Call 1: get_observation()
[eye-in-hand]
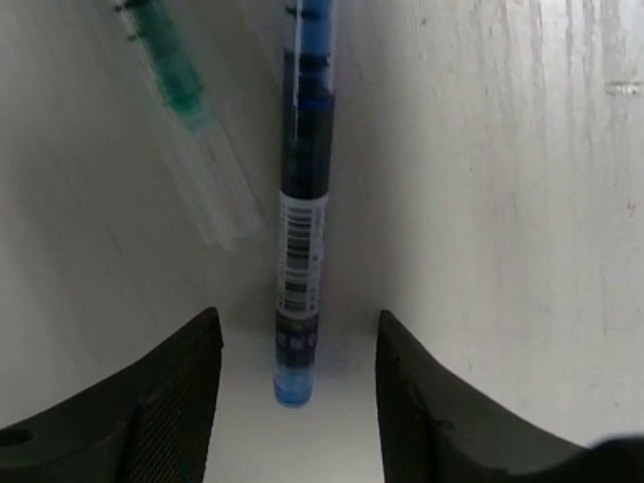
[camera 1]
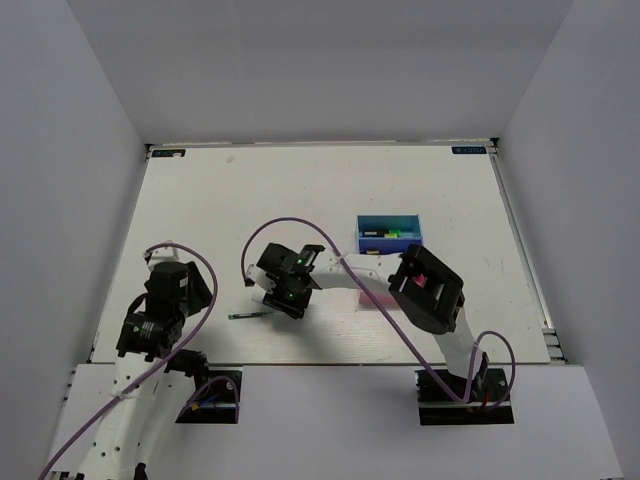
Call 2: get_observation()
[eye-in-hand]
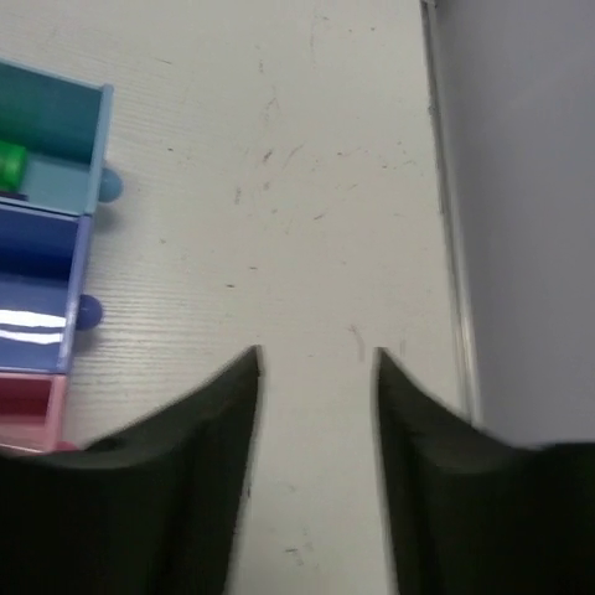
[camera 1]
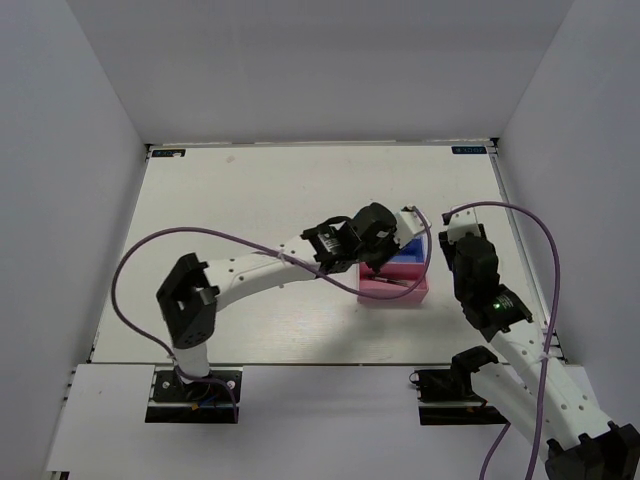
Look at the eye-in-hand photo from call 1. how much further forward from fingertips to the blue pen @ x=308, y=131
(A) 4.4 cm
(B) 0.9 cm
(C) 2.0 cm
B
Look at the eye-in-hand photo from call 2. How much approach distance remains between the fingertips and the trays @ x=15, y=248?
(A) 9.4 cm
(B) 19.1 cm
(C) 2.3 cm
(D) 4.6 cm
A
